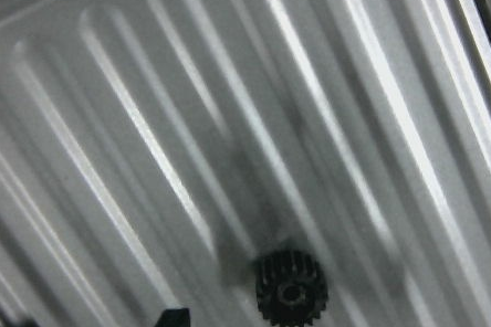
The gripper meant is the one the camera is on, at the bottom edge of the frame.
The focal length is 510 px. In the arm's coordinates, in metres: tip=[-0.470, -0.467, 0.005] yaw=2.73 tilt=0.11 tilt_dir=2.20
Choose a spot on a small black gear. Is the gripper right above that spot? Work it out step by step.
Small black gear: pixel (292, 288)
Going straight down, the gripper lands at: (335, 307)
Gap right in the picture ≈ -0.015 m
Gap up in the picture ≈ 0.011 m
Picture right, in the arm's axes = (cos(yaw), sin(yaw)) = (cos(2.73), sin(2.73)) = (-0.916, 0.400)
Picture up, in the arm's axes = (-sin(yaw), cos(yaw)) = (-0.400, -0.916)
Move = gap right × picture right + gap up × picture up = -0.015 × (-0.916, 0.400) + 0.011 × (-0.400, -0.916) = (0.009, -0.016) m
Goal = tip + move = (-0.470, -0.467) + (0.009, -0.016) = (-0.461, -0.483) m
Distance to move = √(0.009² + (-0.016)²) = 0.018 m
Lined up (within 0.02 m)? 0.018 < 0.02, so yes
